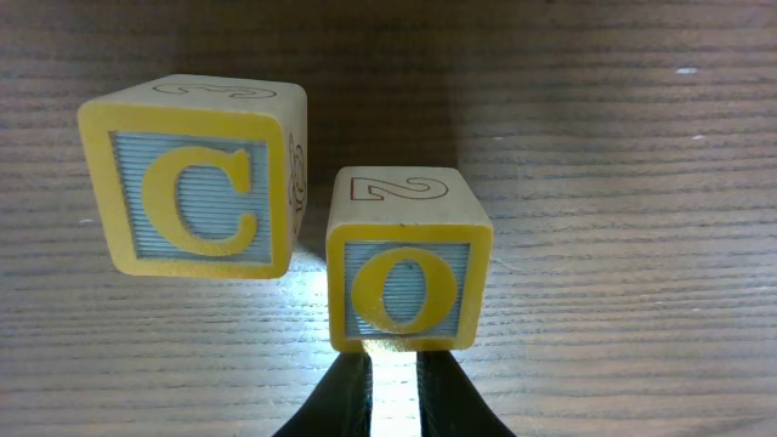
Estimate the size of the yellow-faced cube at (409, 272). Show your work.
Actual span ≈ 4.0 cm
Edge pixels: (409, 168), (409, 350)
Apparent span = 350 - 168 = 182 px
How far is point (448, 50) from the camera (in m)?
0.084
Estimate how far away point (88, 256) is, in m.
0.099
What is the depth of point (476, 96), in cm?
8.9
